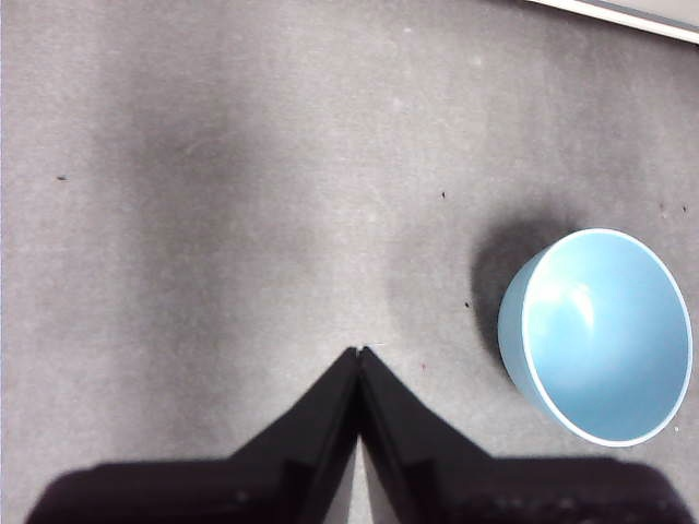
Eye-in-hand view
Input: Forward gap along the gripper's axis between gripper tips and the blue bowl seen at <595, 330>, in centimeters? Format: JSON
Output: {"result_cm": 17.9}
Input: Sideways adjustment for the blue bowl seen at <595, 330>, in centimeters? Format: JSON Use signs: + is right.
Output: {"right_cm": 15.8}
